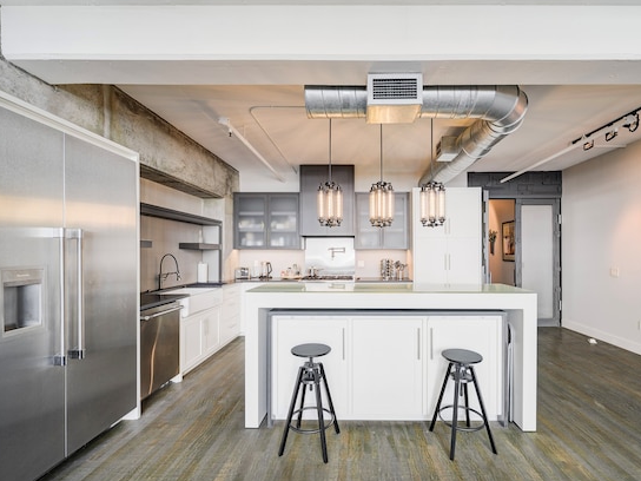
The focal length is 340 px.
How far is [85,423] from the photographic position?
7.53ft

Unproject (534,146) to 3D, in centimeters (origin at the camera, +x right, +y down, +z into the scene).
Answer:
(299, -130, 477)

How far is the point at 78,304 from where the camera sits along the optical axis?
2215mm

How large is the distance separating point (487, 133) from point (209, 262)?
442 centimetres

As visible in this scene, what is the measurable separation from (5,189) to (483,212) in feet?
18.0

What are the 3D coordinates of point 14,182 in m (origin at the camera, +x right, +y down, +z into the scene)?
(-1.61, -0.31, 1.86)

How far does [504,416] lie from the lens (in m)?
2.71

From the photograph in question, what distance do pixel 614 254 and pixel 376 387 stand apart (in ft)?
15.1

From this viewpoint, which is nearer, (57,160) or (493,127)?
(57,160)

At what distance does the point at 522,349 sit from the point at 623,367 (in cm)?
253

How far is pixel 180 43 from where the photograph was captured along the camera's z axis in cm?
211

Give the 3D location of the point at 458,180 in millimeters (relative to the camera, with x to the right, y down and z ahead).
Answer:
(2564, -1090, 6323)

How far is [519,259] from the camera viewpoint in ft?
20.6

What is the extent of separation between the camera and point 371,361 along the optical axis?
2.81 metres

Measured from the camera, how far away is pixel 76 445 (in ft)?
7.27

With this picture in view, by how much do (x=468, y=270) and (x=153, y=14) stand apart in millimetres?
5278

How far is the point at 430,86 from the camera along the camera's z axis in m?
2.57

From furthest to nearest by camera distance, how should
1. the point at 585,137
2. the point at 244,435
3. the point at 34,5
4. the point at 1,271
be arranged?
the point at 585,137 > the point at 244,435 > the point at 34,5 > the point at 1,271

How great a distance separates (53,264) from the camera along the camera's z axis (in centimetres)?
205

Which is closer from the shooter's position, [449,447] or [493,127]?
[449,447]

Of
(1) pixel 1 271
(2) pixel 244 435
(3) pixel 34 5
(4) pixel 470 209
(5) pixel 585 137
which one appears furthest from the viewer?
(4) pixel 470 209

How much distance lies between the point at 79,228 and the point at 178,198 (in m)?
2.68

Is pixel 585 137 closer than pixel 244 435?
No
